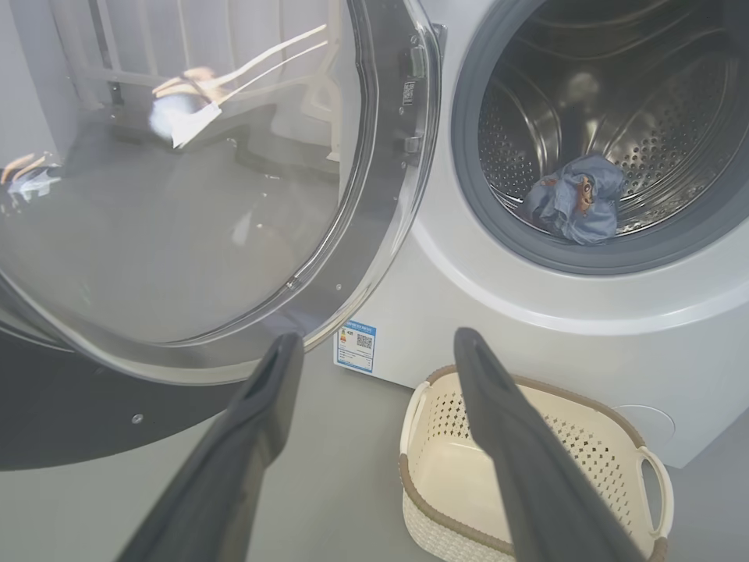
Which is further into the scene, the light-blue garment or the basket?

The light-blue garment.

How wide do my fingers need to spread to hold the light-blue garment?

102 mm.

